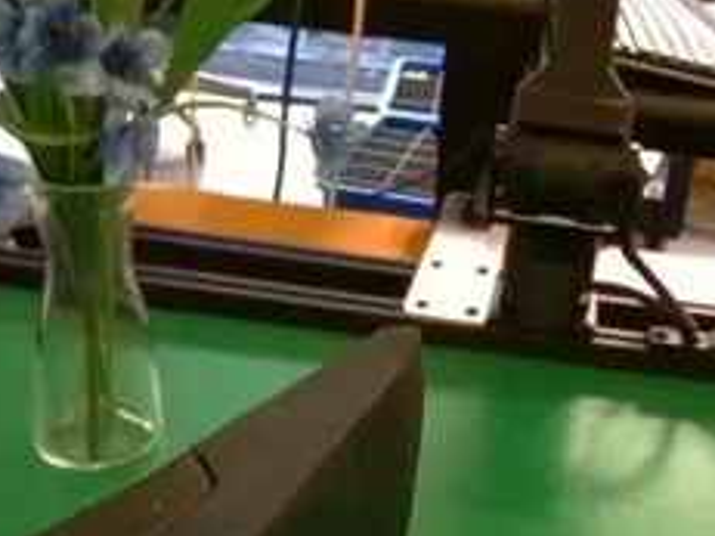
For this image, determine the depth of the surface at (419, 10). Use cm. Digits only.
89.7
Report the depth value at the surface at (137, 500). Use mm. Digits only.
71
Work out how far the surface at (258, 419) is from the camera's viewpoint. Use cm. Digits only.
8.2
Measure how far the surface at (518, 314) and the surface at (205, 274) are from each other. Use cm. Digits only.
19.8
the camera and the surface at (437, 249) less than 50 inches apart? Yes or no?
yes
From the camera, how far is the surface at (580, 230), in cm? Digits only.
58.2
